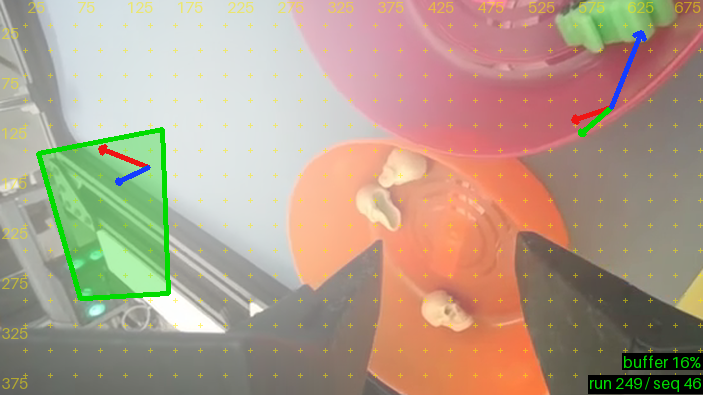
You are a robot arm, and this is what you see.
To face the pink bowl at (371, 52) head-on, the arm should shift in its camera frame up.
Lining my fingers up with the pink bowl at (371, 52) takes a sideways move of 2.1 cm left.
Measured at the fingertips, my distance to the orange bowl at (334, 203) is 8.4 cm.
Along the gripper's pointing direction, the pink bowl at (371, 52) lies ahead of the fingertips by 5.2 cm.
